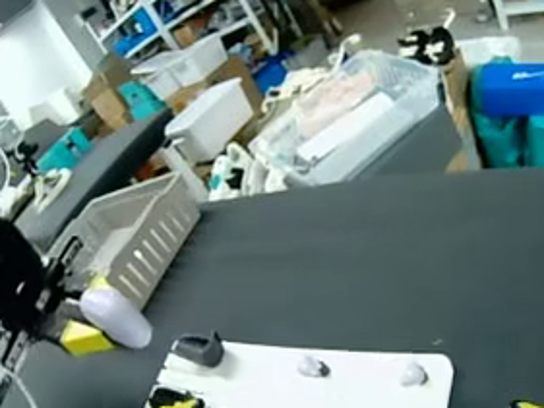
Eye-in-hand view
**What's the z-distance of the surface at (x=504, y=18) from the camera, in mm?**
2406 millimetres, roughly.

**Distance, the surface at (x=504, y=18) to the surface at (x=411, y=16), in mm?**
roughly 1203 millimetres

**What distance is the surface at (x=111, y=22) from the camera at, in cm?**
Estimated at 471.9 centimetres.

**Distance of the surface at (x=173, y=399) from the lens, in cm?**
Depth: 32.7 centimetres.

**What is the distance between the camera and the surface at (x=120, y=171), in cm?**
146.5 centimetres or so.

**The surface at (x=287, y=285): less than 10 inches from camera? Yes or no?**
No.

